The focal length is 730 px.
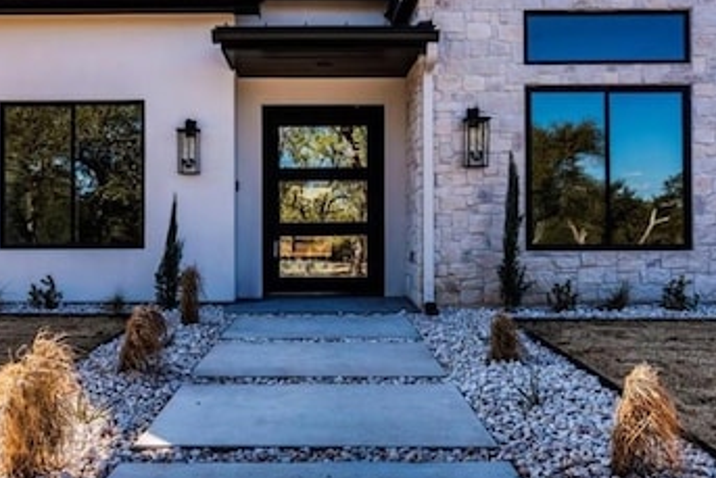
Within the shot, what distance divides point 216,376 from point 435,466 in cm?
240

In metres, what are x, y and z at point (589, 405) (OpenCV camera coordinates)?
(1.49, 1.07, 4.99)

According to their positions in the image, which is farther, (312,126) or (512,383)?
(312,126)

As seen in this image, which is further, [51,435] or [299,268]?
[299,268]

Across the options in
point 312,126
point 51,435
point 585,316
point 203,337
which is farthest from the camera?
point 312,126

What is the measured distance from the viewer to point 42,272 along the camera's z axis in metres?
9.59

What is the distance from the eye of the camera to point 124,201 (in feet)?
31.7

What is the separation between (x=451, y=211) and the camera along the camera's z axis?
9.18 metres

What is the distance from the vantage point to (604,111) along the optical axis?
928cm

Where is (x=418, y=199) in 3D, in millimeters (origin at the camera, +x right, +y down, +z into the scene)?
(760, -524, 9492)

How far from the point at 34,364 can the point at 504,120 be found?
22.5 ft

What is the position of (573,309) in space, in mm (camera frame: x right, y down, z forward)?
(2566, 835, 9139)

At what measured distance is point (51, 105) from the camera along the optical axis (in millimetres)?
9513

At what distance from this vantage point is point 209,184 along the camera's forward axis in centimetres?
958

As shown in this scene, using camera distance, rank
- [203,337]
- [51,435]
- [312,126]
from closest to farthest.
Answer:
1. [51,435]
2. [203,337]
3. [312,126]

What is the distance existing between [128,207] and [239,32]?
2963 millimetres

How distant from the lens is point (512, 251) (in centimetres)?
894

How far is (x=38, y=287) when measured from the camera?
31.3ft

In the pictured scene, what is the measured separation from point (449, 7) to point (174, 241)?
14.9 feet

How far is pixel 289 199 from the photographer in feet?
34.7

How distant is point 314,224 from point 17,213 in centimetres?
411

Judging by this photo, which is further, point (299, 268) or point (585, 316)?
point (299, 268)

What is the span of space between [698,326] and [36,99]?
8549 millimetres
